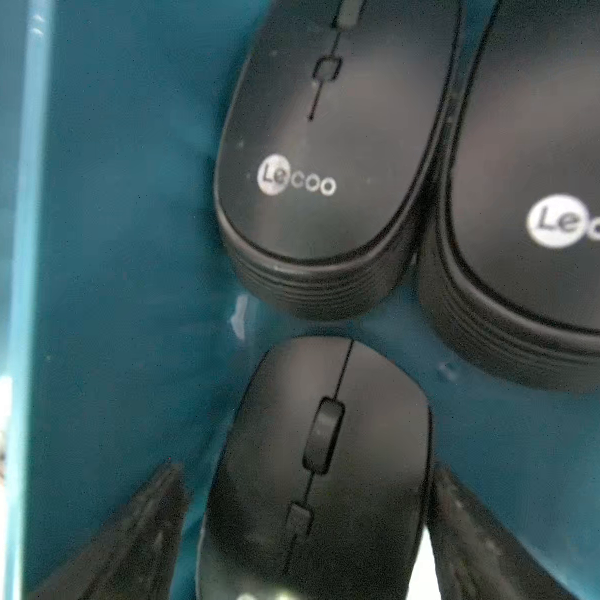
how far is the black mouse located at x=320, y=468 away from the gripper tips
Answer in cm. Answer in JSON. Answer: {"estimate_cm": 1.1}
